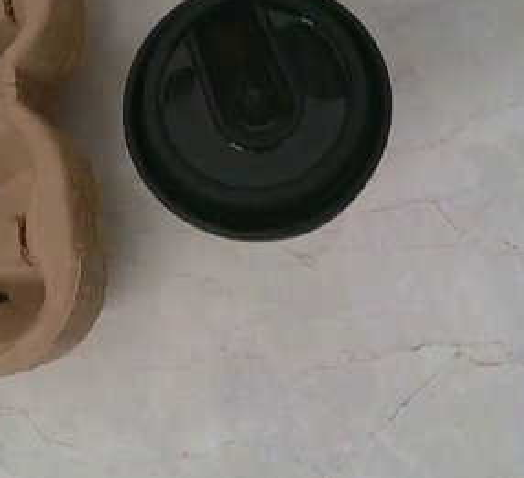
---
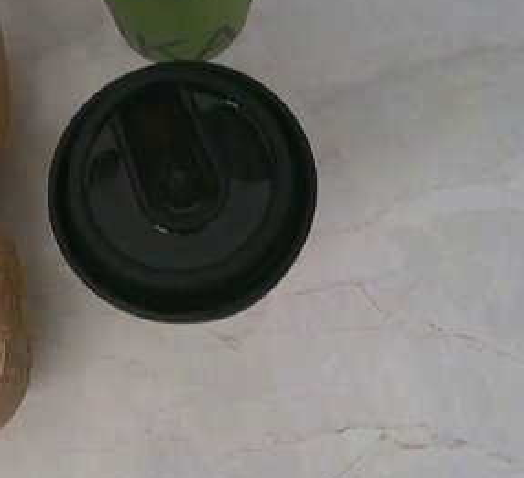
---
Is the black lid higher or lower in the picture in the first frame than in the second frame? higher
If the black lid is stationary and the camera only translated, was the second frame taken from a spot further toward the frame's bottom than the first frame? no
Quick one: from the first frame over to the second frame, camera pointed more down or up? up
